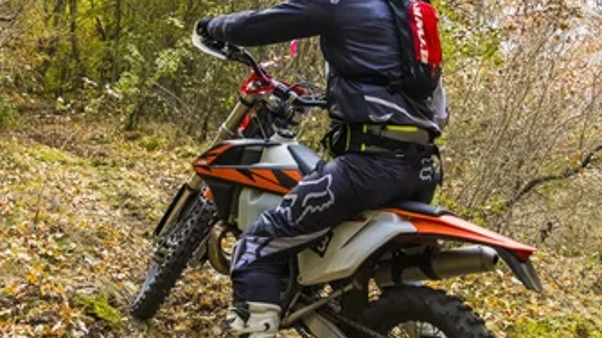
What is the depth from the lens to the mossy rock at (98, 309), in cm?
457.2
